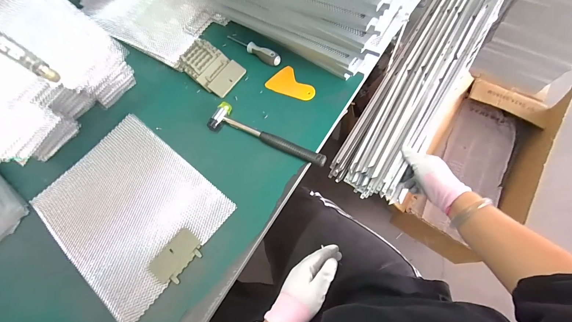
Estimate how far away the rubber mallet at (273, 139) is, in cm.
50.2
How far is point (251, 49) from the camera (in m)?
0.582
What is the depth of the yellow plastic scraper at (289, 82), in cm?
56.1
